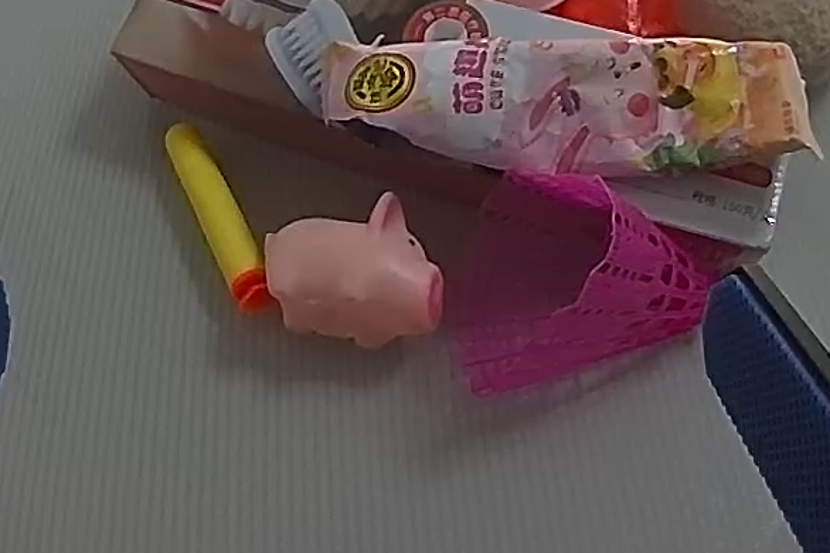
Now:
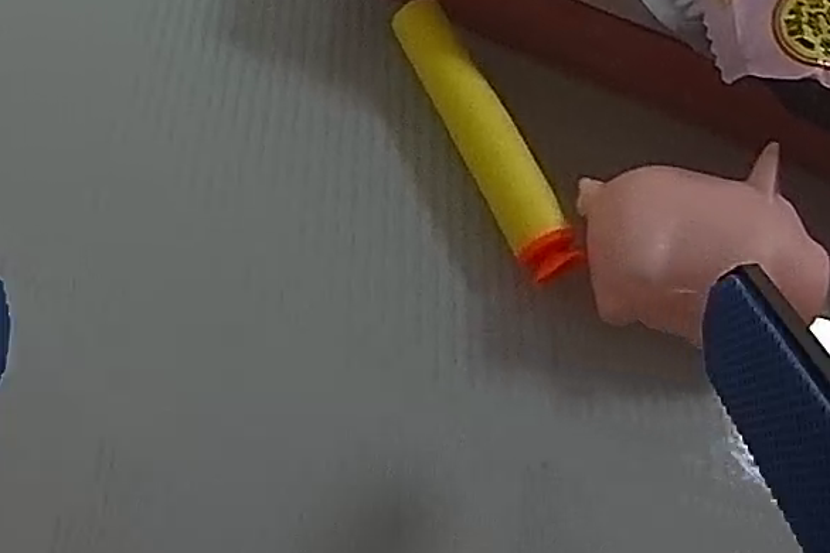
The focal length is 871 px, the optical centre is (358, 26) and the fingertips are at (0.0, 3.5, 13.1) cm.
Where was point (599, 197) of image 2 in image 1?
[271, 243]
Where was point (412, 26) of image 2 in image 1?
[173, 127]
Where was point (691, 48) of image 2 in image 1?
[316, 117]
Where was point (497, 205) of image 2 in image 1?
[218, 254]
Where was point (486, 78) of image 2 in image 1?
[216, 160]
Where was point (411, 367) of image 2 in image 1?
[166, 368]
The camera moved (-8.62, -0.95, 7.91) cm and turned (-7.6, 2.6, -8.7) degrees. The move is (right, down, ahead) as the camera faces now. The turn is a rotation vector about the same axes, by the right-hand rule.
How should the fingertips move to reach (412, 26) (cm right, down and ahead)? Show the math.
Match in image 1: (173, 127)
Lens distortion: small
With the camera's turn undone = (173, 127) rotated by (7.6, -2.6, 8.7) degrees = (128, -20)
Disparity in x = 128 − 412 = -284 px
Pixels from centre = 128 − 358 = -230 px
Depth = (focal length × move right − pixels from centre × move ahead) ÷ disparity = (871 × (-8.62) − (-230) × 7.91) ÷ (-284) = (-7508.02 − (-1819.3)) ÷ (-284) = -5688.72 ÷ (-284) = 20.0 cm
Right of the camera = (x − centre x) × depth ÷ focal length = (412 − 358) × 20.0 ÷ 871 = 1.2 cm
Down from the camera = (y − centre y) × depth ÷ focal length = (26 − 26) × 20.0 ÷ 871 = 0.0 cm
From the fingertips = (right, down, depth) − fingertips = (1.2, 0.0, 20.0) − (0.0, 3.5, 13.1) = (1.2, -3.5, 6.9) cm
Is that point where the fingertips would close? no
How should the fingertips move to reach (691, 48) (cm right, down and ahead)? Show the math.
Match in image 1: (316, 117)
Lens distortion: noticeable, but triangulation still works here
With the camera's turn undone = (316, 117) rotated by (7.6, -2.6, 8.7) degrees = (272, -9)
Disparity in x = 272 − 691 = -419 px
Pixels from centre = 272 − 358 = -86 px
Depth = (focal length × move right − pixels from centre × move ahead) ÷ disparity = (871 × (-8.62) − (-86) × 7.91) ÷ (-419) = (-7508.02 − (-680.26)) ÷ (-419) = -6827.76 ÷ (-419) = 16.3 cm
Right of the camera ≈ 6.6 cm
Down from the camera ≈ 0.4 cm
From the fingertips = (right, down, depth) − fingertips = (6.6, 0.4, 16.3) − (0.0, 3.5, 13.1) = (6.6, -3.1, 3.2) cm
Is that point where the fingertips would close? no
